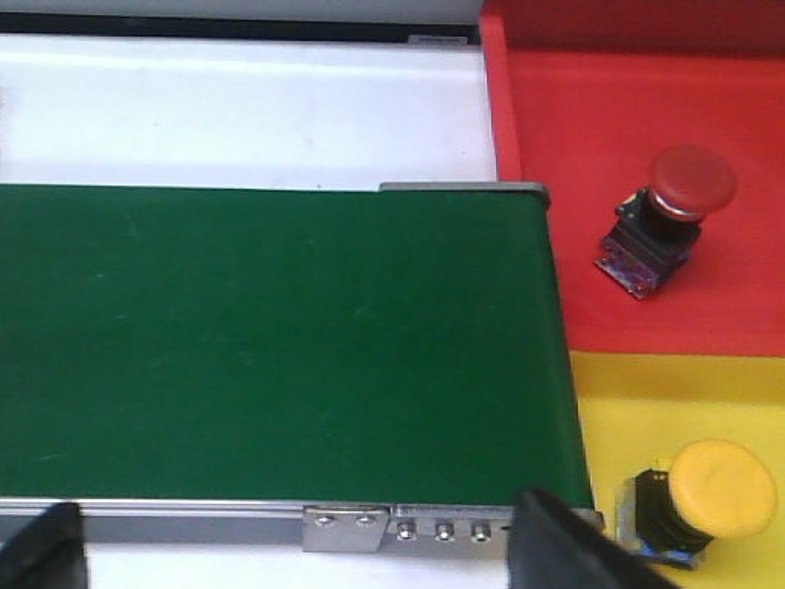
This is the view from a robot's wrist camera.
Regarding the picture, is the yellow button at (721, 490) down or up from the red button at (691, 178)?
=> down
Up or down in the image: which way must the red button at (691, 178) move to reach the red tray at (600, 84)?
=> up
In terms of distance from the camera, is the yellow button at (721, 490) closer or farther than the red tray at (600, 84)?
=> closer
Is the red button at (691, 178) too wide to fit in the gripper, which opens to 2 centimetres?
=> Yes.
